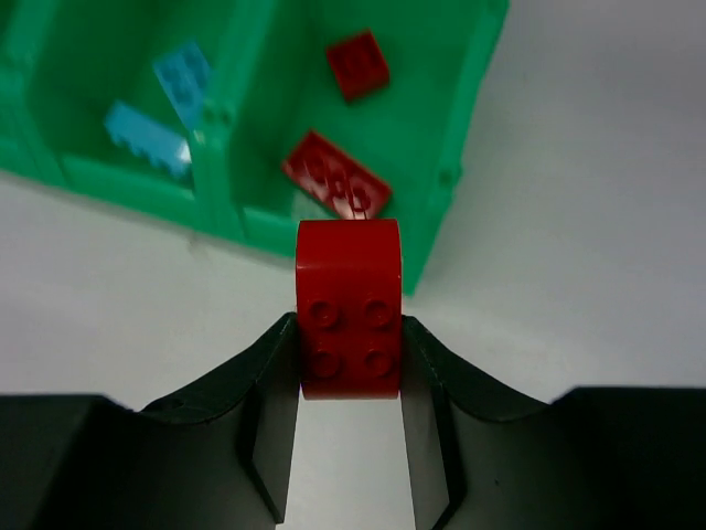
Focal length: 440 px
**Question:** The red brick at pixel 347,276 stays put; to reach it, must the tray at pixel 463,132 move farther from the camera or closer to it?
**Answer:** closer

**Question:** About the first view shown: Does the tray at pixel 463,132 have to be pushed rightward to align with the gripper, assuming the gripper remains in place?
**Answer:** no

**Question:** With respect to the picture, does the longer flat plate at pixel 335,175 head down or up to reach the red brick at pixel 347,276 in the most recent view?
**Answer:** down

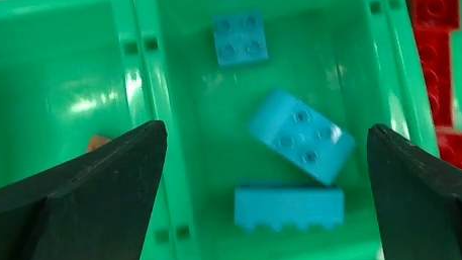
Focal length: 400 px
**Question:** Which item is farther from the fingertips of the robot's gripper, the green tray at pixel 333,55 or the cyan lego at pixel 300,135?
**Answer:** green tray

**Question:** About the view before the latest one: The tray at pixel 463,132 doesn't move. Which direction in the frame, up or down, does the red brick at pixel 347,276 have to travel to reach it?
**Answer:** up

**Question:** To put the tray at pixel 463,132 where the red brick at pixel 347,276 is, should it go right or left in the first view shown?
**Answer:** left

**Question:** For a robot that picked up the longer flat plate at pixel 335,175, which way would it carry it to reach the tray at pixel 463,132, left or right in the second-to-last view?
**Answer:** right

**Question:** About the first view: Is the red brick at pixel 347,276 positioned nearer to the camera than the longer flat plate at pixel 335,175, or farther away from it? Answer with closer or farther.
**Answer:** closer

